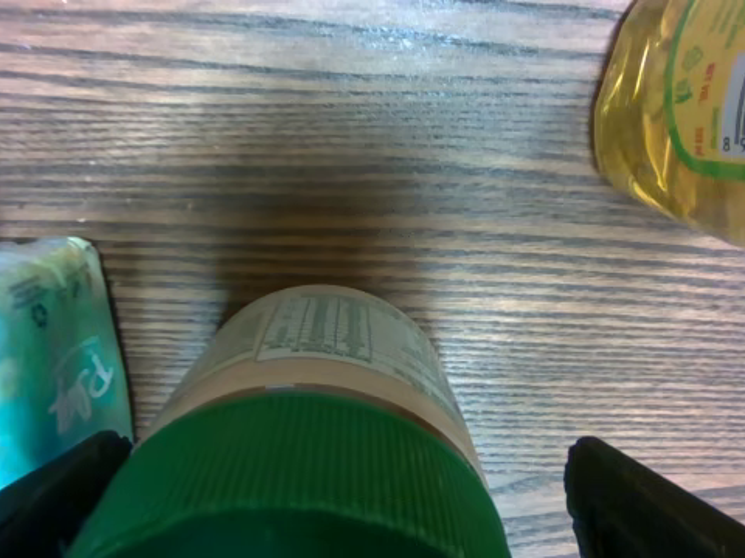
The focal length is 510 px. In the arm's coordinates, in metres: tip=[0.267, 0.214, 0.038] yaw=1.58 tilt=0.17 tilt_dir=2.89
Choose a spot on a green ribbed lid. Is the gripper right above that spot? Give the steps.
Green ribbed lid: pixel (318, 464)
Going straight down, the gripper lands at: (353, 357)
Gap right in the image: about -0.006 m
Gap up in the image: about 0.019 m (measured in the arm's xy plane; from this camera angle, the point appears below the landing spot)
Image right, in the arm's axes = (cos(yaw), sin(yaw)) = (cos(1.58), sin(1.58)) = (-0.009, 1.000)
Image up, in the arm's axes = (-sin(yaw), cos(yaw)) = (-1.000, -0.009)
Move = gap right * image right + gap up * image up = -0.006 * (-0.009, 1.000) + 0.019 * (-1.000, -0.009) = (-0.019, -0.006) m
Goal = tip + move = (0.267, 0.214) + (-0.019, -0.006) = (0.248, 0.208) m
Distance to move = sqrt((-0.019)^2 + (-0.006)^2) = 0.01992 m
Lined up (within 0.02 m)? 0.01992 < 0.02, so yes
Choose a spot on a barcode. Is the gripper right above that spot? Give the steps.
Barcode: pixel (738, 126)
Going straight down, the gripper lands at: (353, 357)
Gap right in the image: about 0.061 m
Gap up in the image: about 0.061 m
Image right, in the arm's axes = (cos(yaw), sin(yaw)) = (cos(1.58), sin(1.58)) = (-0.009, 1.000)
Image up, in the arm's axes = (-sin(yaw), cos(yaw)) = (-1.000, -0.009)
Move = gap right * image right + gap up * image up = 0.061 * (-0.009, 1.000) + 0.061 * (-1.000, -0.009) = (-0.062, 0.060) m
Goal = tip + move = (0.267, 0.214) + (-0.062, 0.060) = (0.205, 0.274) m
Distance to move = sqrt((-0.062)^2 + 0.060^2) = 0.086 m
Lined up (within 0.02 m)? 0.086 >= 0.02, so no
